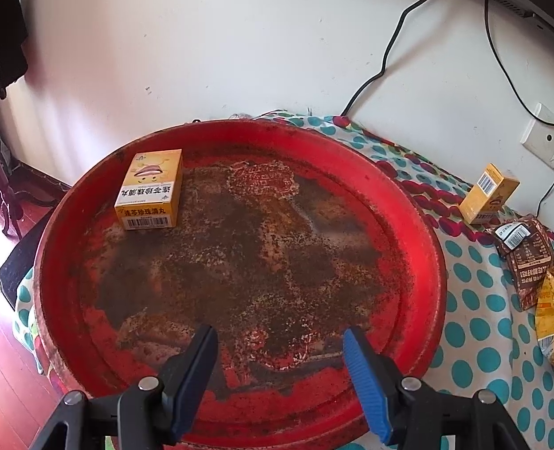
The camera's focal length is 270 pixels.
Along the camera's viewing axis, the red tray at pixel x=426, y=234 is 21.2 cm out.
Between point x=246, y=92 and point x=253, y=50, the one that lies farther from the camera is point x=246, y=92.
By my estimate, point x=231, y=77 is 46.1 cm from the camera.
